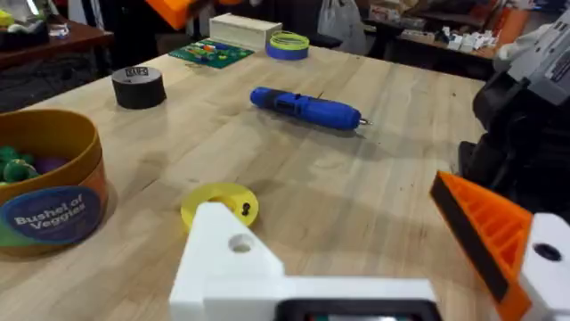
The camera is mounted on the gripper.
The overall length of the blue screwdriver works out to 21 centimeters.
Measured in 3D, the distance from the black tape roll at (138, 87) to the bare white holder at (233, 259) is 52 centimeters.
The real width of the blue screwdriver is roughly 4 centimeters.
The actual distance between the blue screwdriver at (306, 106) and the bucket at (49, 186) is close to 39 centimeters.
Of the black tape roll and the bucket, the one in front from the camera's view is the bucket.
